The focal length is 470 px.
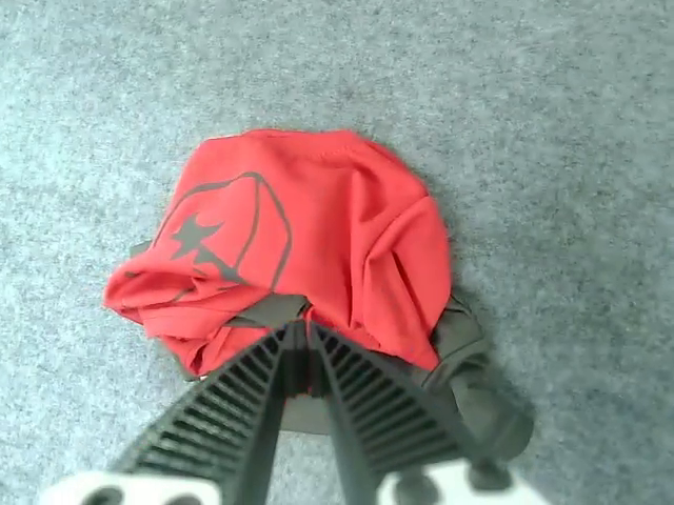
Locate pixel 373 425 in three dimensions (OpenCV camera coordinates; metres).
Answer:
(0.007, 0.033, 0.092)

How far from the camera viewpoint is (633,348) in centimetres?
28.6

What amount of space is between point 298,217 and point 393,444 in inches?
6.88

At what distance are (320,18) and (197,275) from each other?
0.717ft

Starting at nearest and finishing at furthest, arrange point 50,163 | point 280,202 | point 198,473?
point 198,473 < point 280,202 < point 50,163

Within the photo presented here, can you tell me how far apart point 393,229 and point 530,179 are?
0.375ft

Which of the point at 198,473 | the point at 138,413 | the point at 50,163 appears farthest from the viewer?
the point at 50,163

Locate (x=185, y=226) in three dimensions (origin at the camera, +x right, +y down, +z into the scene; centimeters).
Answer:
(-8.1, -1.4, 25.7)

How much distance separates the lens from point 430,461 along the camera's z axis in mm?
81

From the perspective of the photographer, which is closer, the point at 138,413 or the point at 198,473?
the point at 198,473

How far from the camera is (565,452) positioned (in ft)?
0.925

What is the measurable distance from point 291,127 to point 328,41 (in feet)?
0.226

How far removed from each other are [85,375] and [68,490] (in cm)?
29.0

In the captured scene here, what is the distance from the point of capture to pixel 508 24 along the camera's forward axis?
32.7 cm

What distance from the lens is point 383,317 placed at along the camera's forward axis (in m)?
0.252

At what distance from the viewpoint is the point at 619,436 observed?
0.917 feet

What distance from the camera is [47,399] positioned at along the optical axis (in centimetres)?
32.6

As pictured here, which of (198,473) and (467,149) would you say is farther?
(467,149)

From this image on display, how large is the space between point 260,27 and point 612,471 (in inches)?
14.63

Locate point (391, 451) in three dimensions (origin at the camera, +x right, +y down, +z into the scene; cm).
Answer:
(1.0, 3.5, 8.5)

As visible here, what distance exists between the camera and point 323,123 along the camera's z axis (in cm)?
33.3

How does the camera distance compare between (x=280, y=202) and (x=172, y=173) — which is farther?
(x=172, y=173)

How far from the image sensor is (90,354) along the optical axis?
0.327 meters
